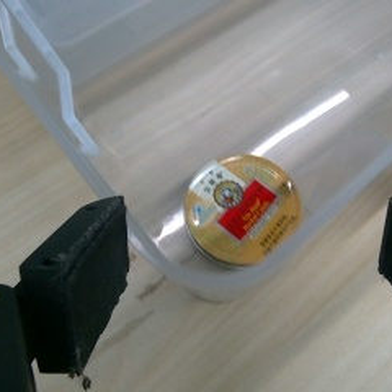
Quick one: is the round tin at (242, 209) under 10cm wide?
yes
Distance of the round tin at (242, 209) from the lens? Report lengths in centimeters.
21.5cm
